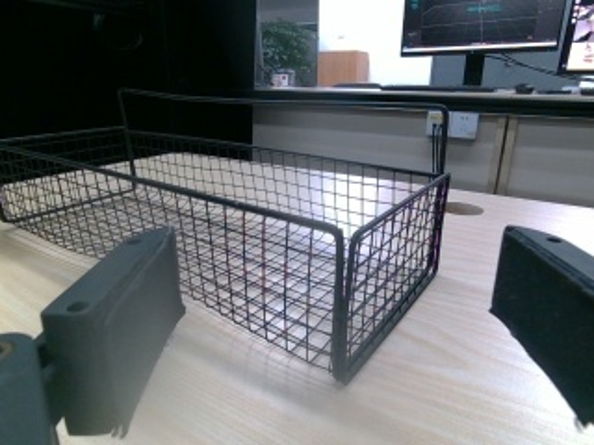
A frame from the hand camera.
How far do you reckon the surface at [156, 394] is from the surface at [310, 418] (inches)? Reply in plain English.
Roughly 2.8 in in a straight line.
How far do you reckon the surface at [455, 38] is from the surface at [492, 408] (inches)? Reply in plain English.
Roughly 44.6 in in a straight line.
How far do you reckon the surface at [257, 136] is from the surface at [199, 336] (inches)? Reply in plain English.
Roughly 46.3 in in a straight line.
